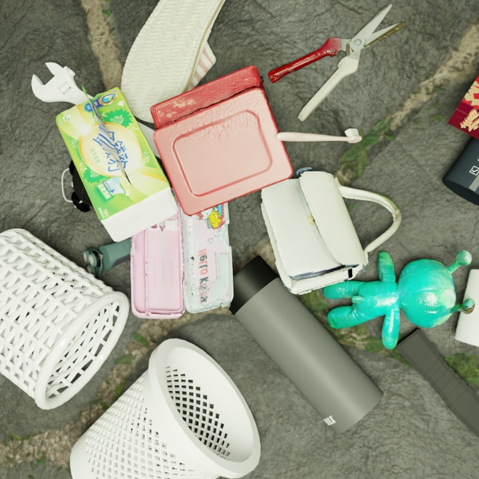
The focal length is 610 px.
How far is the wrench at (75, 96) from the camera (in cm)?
95.3
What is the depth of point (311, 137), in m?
0.781
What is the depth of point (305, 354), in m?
0.777
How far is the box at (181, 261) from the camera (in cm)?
85.6
